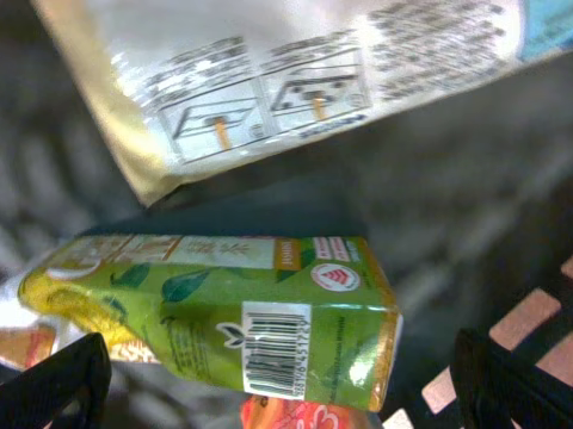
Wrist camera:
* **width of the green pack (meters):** 0.05
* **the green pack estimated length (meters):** 0.11
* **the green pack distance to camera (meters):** 0.11
